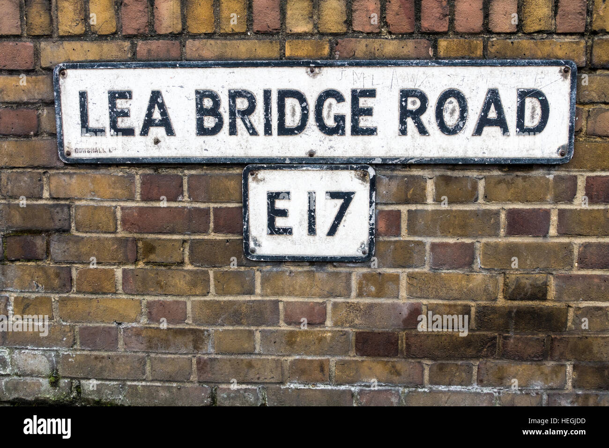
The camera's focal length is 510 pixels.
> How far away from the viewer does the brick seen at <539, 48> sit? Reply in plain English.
I'd estimate 115.4cm.
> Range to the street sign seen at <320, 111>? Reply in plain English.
117.3cm.
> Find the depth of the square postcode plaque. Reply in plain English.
Around 120.3cm.
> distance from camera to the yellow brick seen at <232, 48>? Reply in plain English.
Around 117.6cm.
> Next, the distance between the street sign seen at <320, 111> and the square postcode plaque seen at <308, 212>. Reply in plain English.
Estimated: 23.6cm.
